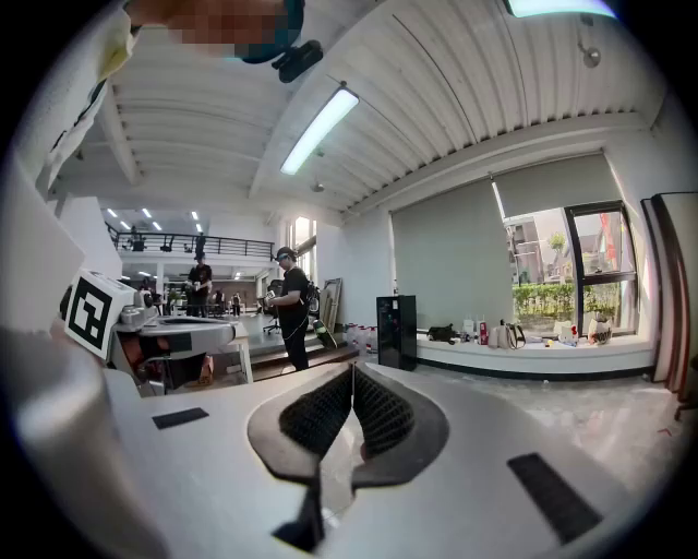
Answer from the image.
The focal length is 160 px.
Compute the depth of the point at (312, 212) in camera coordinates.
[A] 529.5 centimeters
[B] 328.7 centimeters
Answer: [B]
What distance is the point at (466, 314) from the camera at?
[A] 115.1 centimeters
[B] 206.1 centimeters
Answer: [B]
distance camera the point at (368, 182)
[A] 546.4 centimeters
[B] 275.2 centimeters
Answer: [B]
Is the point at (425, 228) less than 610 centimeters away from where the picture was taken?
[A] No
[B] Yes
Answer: [B]
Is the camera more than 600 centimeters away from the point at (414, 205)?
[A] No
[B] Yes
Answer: [A]
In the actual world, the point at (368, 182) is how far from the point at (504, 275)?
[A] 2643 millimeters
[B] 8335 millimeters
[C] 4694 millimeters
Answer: [A]
